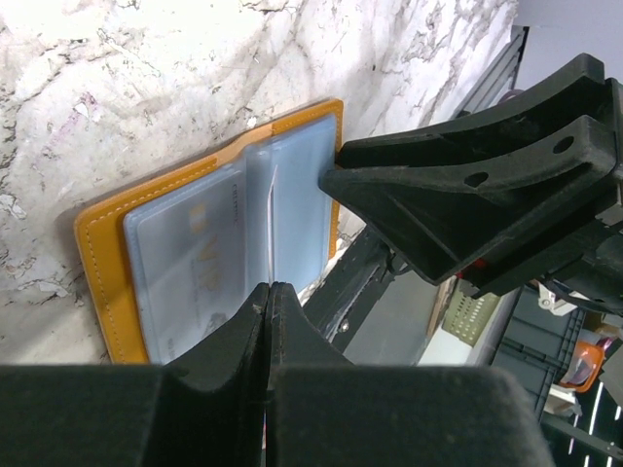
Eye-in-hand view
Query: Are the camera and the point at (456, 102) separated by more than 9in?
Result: Yes
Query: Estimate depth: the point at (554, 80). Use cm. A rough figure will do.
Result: About 19cm
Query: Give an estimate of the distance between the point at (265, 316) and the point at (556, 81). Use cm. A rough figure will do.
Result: About 16cm
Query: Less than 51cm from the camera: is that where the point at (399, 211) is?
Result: Yes
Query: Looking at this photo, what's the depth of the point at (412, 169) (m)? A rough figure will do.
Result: About 0.19m
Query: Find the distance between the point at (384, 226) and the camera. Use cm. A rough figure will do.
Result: About 22cm
